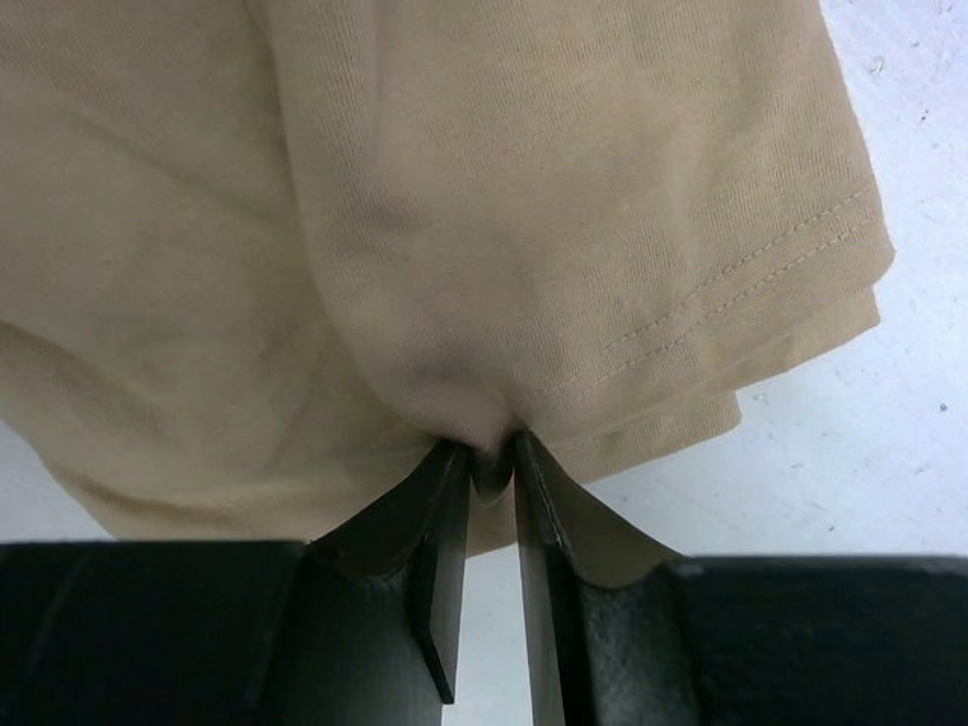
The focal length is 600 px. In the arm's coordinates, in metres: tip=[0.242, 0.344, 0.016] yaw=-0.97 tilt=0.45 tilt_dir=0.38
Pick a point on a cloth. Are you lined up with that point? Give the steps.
Cloth: at (318, 238)
Where the gripper would land: (490, 444)
Error right in the image: about -0.036 m
Error up in the image: about 0.052 m
Image right, in the arm's axes = (cos(yaw), sin(yaw)) = (cos(-0.97), sin(-0.97)) = (0.565, -0.825)
Image up, in the arm's axes = (-sin(yaw), cos(yaw)) = (0.825, 0.565)
Move = error right * image right + error up * image up = -0.036 * (0.565, -0.825) + 0.052 * (0.825, 0.565) = (0.023, 0.059) m
Goal = tip + move = (0.242, 0.344) + (0.023, 0.059) = (0.265, 0.403) m
Distance to move = sqrt(0.023^2 + 0.059^2) = 0.063 m
Lined up (within 0.02 m)? 0.063 >= 0.02, so no
